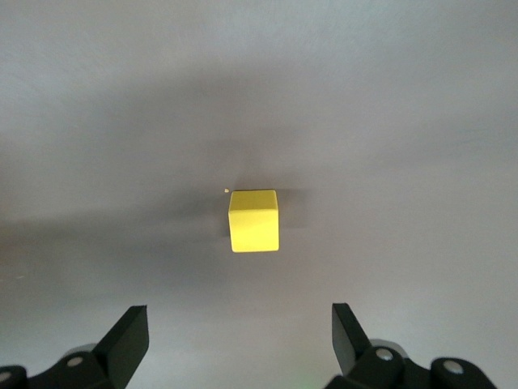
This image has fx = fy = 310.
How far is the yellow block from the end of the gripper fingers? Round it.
15 cm.
